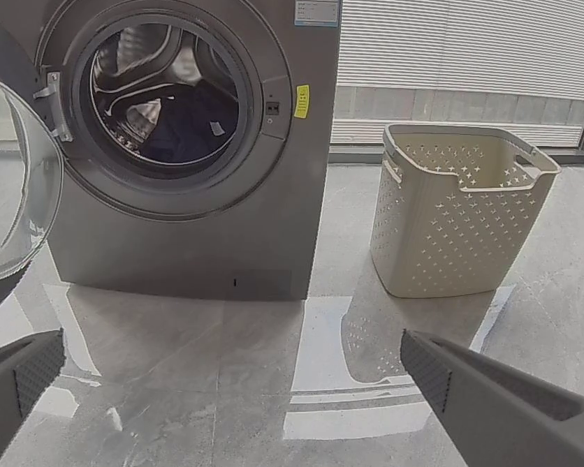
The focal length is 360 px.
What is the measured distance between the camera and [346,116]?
4.520ft

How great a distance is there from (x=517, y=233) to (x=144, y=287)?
0.86 meters

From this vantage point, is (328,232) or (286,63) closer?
(286,63)

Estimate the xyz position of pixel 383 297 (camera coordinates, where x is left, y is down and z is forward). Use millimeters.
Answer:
(-221, 156, 897)

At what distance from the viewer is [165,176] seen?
64.8 cm

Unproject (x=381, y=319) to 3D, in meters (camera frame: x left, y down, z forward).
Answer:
(-0.204, 0.198, 0.844)

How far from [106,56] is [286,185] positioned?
0.38 m

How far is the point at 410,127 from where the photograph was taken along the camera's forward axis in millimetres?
875

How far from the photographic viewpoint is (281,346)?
0.77 meters

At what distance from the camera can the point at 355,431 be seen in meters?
0.63

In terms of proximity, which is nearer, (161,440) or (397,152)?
(161,440)

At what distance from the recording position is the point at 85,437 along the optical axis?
0.55 metres

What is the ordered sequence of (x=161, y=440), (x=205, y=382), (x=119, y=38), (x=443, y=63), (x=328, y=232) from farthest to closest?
(x=443, y=63), (x=328, y=232), (x=205, y=382), (x=161, y=440), (x=119, y=38)

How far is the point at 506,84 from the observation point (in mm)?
1382

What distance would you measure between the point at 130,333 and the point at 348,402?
0.46 m

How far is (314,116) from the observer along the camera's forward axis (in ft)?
1.88

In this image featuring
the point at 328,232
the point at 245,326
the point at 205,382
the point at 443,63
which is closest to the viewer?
the point at 205,382

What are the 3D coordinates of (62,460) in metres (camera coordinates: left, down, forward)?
(0.359, 0.408, 0.502)

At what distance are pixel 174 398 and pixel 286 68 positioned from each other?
0.61 meters

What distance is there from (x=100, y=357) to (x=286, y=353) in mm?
376

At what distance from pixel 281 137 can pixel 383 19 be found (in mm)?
877

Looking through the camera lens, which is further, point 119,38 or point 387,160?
point 387,160

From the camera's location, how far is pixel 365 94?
4.352 feet
